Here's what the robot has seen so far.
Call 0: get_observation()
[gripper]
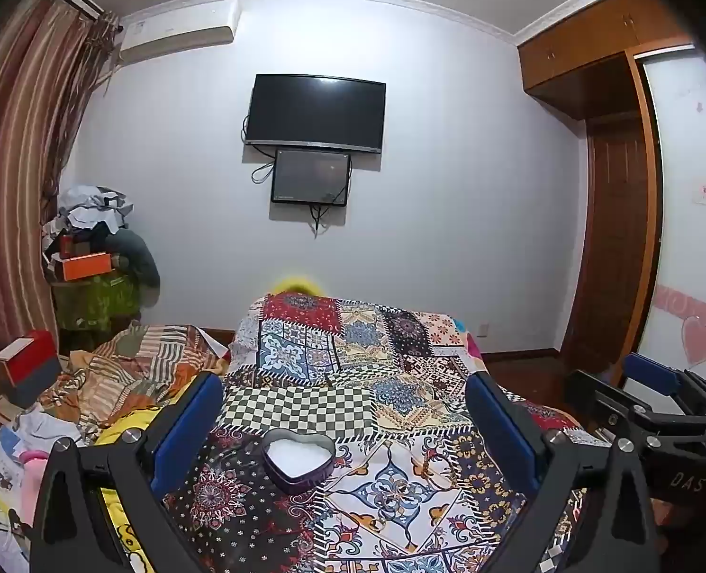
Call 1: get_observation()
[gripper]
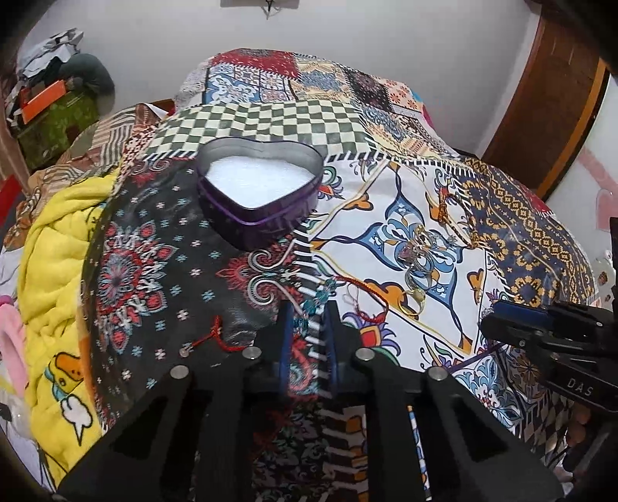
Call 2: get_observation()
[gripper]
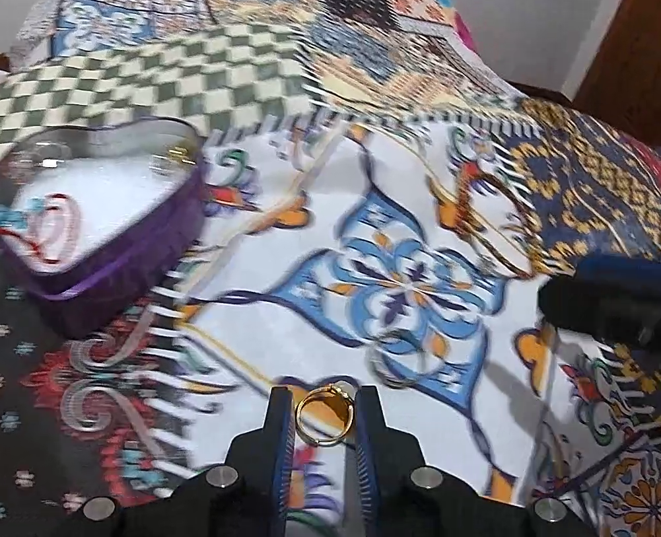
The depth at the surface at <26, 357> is 0.4 feet.
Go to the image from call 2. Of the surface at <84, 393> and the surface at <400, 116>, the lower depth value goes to the surface at <84, 393>.
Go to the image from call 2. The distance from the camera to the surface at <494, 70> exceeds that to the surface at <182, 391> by 5.4 feet.
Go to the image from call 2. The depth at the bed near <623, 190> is 0.8 feet.
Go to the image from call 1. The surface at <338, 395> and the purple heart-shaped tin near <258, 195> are 0.4 feet apart.
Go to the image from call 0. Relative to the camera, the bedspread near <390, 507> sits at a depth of 0.9 feet.
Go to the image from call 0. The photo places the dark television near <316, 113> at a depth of 4.4 feet.
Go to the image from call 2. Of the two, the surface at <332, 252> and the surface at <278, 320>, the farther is the surface at <332, 252>.
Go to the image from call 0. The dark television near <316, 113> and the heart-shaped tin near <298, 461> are 5.0 feet apart.
